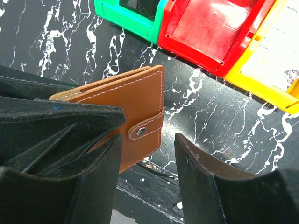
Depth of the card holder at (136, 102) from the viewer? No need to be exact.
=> 14 cm
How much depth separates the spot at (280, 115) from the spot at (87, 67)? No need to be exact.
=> 6 cm
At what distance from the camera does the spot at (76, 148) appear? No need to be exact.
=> 12 cm
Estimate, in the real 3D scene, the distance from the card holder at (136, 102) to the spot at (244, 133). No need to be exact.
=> 26 cm
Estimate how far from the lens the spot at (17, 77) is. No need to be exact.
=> 10 cm
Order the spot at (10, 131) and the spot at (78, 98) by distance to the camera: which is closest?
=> the spot at (10, 131)
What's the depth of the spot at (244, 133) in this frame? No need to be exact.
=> 32 cm
